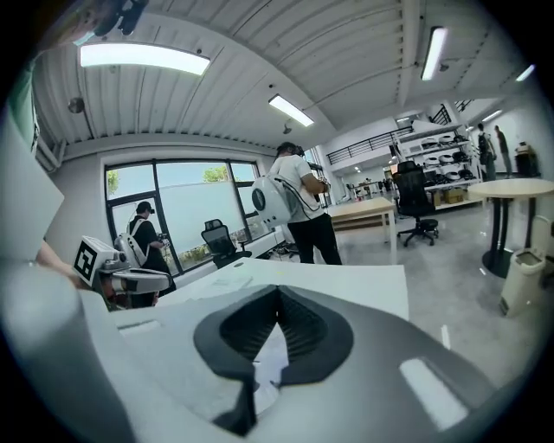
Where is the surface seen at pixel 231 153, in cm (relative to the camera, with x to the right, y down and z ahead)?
(-113.3, -162.3, 283.8)

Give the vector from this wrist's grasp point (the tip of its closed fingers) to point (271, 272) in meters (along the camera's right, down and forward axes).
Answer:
(-0.023, 0.161, 0.413)

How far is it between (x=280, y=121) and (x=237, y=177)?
68.46 inches

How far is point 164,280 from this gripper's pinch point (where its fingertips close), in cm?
20.6

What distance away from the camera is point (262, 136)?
3.004 meters

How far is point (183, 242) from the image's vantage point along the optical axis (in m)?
2.097

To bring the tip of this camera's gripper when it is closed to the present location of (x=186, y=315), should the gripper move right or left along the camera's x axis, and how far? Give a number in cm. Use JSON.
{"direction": "left", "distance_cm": 28.3}

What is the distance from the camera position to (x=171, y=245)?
189.7 centimetres

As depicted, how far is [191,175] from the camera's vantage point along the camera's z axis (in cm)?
237.7

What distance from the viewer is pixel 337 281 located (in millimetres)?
338

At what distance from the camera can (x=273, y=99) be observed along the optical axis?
4.741 ft

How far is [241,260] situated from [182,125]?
2.566m

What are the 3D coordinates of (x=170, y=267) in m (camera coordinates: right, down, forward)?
(-1.908, 0.828, 1.828)

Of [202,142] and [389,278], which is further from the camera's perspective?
[202,142]

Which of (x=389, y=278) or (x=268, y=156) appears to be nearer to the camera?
(x=389, y=278)

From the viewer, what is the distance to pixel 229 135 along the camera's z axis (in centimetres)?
253.0

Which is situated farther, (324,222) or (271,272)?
(324,222)

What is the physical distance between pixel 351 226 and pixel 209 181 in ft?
11.777

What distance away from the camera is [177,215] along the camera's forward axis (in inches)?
81.69

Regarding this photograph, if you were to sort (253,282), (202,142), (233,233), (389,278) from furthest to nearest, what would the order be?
(233,233), (202,142), (253,282), (389,278)

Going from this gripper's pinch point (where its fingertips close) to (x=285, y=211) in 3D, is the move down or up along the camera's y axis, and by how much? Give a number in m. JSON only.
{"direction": "up", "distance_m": 0.121}

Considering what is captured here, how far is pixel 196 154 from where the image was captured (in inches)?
90.85

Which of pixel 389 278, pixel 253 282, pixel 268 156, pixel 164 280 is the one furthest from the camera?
pixel 268 156

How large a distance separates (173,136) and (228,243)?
7.471 ft

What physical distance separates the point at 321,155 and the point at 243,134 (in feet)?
11.060

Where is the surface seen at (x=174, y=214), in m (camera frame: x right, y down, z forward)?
(-1.929, -0.123, 2.037)

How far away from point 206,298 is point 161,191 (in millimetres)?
2544
